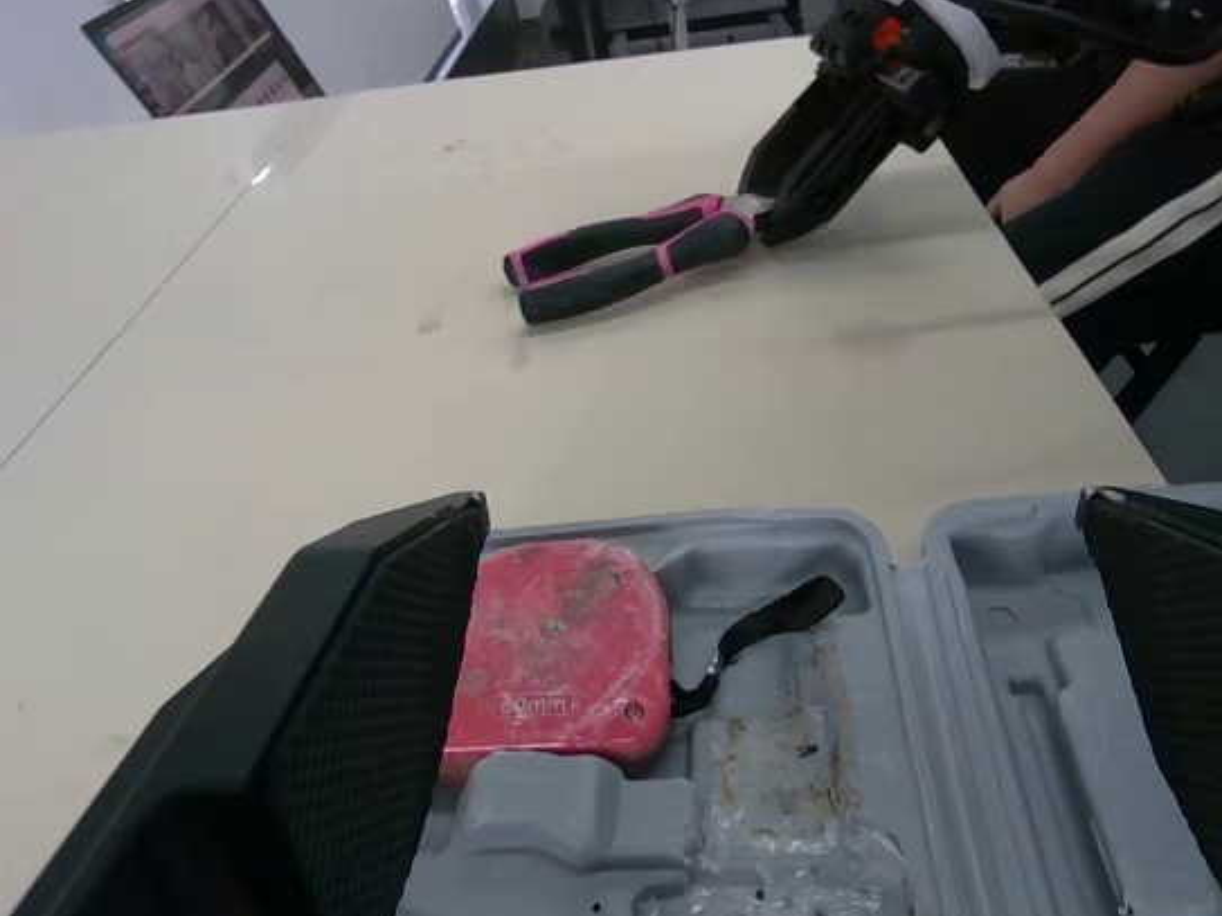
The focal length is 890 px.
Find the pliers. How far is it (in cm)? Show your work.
Location: (703, 230)
Endpoints: (519, 290), (768, 213)
Size in the image = √((768 − 519)² + (290 − 213)²) = 261 px
Physical size ≈ 10.9 cm
Distance from the camera = focal length × physical size ÷ size in the image = 890 × 10.9 ÷ 261 = 37.2 cm
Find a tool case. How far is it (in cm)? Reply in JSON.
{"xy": [917, 793], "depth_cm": 18.1}
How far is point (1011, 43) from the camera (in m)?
0.323
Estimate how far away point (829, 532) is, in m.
0.232
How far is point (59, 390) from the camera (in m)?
0.374
